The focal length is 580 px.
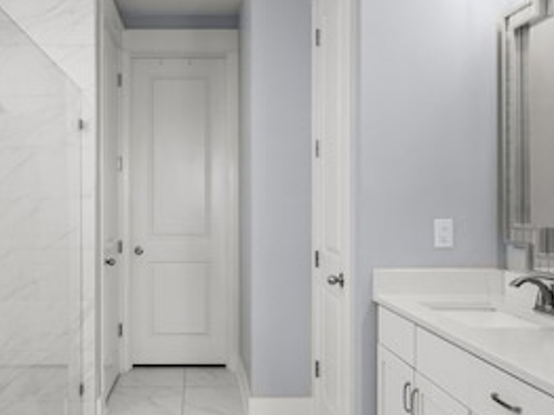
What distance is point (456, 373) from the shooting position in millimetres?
1661

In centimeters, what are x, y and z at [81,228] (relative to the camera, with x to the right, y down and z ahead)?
(-107, 11, 304)

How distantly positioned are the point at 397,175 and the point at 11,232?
146 cm

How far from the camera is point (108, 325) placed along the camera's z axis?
3516 mm

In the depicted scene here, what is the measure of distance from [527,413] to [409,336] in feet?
2.29

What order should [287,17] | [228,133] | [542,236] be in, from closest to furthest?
[542,236] → [287,17] → [228,133]

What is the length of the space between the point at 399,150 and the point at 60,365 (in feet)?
5.67

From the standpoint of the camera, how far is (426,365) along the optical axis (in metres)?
1.86

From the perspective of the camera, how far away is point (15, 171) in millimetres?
1925

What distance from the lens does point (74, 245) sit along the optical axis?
9.54 ft

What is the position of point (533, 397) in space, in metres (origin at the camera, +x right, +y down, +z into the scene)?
(0.52, 0.39, 1.29)

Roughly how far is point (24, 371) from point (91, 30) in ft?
6.19

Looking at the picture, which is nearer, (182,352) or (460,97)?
(460,97)

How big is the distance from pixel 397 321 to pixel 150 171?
257cm

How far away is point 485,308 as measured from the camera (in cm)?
226

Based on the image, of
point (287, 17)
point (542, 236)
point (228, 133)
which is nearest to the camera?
point (542, 236)

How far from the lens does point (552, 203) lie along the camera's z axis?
205 centimetres

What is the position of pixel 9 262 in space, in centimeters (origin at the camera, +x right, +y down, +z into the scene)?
(-90, 18, 186)

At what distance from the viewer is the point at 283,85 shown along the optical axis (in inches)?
131

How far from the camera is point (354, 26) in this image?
2436 mm

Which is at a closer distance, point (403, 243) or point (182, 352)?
point (403, 243)

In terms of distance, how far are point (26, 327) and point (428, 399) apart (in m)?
1.38

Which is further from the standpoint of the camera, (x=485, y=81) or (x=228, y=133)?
(x=228, y=133)
